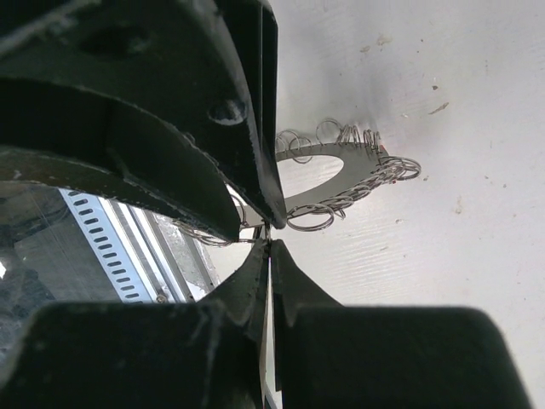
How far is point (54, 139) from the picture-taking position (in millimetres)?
67

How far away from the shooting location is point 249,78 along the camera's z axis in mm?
99

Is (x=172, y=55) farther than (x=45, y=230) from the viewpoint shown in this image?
No

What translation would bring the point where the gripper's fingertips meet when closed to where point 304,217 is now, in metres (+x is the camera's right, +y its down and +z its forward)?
(0.030, -0.008, 0.155)

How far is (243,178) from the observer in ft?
0.312

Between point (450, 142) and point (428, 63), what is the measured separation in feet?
0.210

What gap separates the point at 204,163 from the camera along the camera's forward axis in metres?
0.129

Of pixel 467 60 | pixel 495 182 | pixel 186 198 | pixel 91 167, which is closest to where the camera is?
pixel 91 167

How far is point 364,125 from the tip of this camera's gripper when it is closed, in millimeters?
162

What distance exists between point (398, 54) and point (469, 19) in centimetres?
5.0

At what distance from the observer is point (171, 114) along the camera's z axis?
0.062 metres

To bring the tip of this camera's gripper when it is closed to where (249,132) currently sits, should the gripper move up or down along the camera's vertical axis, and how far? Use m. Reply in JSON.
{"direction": "up", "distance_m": 0.035}

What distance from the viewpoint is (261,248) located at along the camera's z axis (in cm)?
13.0

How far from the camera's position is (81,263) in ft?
1.214

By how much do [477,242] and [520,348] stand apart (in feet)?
0.428

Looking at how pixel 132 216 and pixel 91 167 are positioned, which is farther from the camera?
pixel 132 216

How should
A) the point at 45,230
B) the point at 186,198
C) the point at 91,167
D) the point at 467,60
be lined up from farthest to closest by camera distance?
the point at 45,230 > the point at 467,60 > the point at 186,198 > the point at 91,167

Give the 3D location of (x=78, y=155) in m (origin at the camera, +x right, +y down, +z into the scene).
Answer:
(-0.042, -0.011, 0.071)

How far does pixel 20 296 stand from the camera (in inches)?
15.87

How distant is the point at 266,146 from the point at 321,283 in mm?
234

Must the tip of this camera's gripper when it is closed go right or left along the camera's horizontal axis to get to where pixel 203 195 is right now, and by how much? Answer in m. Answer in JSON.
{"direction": "left", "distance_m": 0.024}

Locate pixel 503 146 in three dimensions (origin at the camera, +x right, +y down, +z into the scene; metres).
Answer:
(0.180, -0.048, 0.257)

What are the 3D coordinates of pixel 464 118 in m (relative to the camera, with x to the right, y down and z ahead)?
(0.148, -0.068, 0.254)

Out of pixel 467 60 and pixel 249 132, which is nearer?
pixel 249 132

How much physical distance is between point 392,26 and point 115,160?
0.234 m

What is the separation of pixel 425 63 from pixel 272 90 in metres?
0.176

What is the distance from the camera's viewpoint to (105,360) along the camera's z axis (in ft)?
0.101
